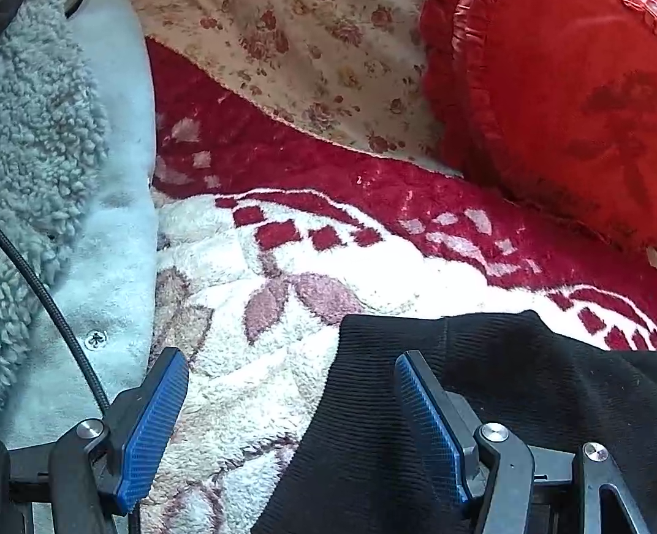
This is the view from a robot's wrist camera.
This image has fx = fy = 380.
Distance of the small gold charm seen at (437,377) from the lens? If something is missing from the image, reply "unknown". unknown
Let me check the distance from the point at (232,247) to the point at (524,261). about 21.0 centimetres
